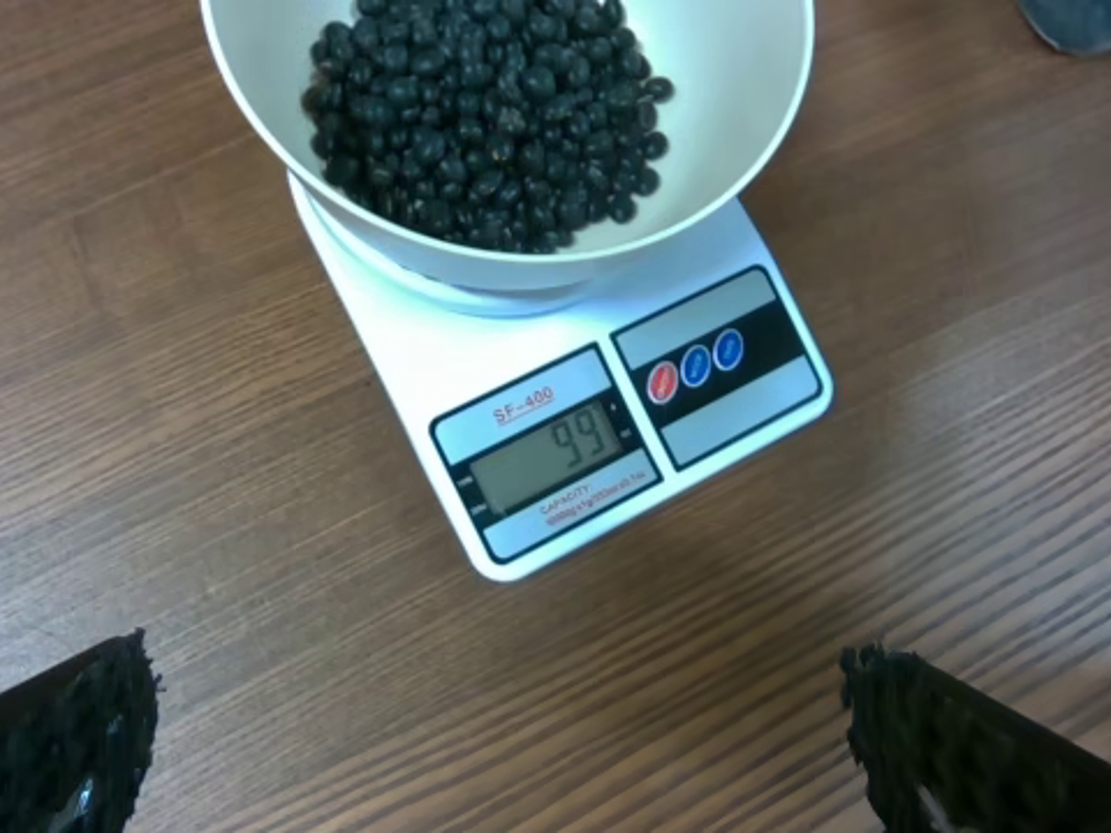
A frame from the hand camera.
the display @ column 568, row 447 estimated length:
5.1 cm
the display @ column 568, row 447 grip opening:
2.1 cm
measured depth of the display @ column 568, row 447:
26.4 cm
